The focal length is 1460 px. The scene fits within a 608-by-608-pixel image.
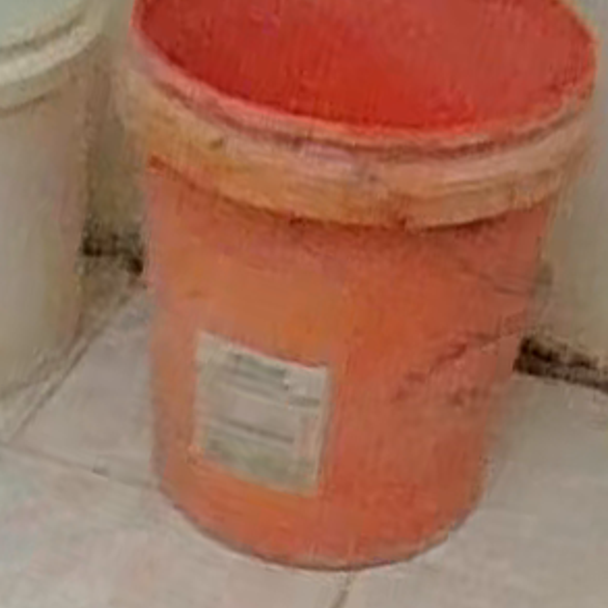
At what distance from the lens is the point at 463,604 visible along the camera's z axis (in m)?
1.048

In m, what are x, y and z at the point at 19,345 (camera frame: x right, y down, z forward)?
(-0.239, 0.035, 1.232)

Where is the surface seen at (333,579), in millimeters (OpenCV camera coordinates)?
(21, 200, 1047)

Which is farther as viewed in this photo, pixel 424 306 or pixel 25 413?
pixel 25 413

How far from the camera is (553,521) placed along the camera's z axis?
1.154 metres

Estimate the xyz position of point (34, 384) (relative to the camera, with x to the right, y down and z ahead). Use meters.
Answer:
(-0.228, 0.069, 1.237)

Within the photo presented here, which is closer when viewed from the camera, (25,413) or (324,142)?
(324,142)

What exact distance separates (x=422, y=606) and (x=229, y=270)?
0.946ft

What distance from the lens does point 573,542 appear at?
3.704 feet

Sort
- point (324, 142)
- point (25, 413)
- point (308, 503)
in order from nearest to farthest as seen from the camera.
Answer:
point (324, 142) < point (308, 503) < point (25, 413)

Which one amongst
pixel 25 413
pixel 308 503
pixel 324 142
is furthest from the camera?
pixel 25 413

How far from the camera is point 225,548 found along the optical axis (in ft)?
3.594

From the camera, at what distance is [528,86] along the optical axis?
3.778 feet

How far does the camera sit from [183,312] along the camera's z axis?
39.46 inches

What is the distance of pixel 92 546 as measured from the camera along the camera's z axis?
1.098 meters

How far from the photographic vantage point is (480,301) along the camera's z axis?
953 millimetres

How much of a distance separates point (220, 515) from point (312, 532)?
7.1 centimetres

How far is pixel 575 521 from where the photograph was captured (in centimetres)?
115.7

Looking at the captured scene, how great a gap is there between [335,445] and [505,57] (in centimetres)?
32.9

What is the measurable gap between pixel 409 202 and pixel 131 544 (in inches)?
14.90

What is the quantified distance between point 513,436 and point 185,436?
31.2 centimetres

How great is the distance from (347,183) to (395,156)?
1.28 inches
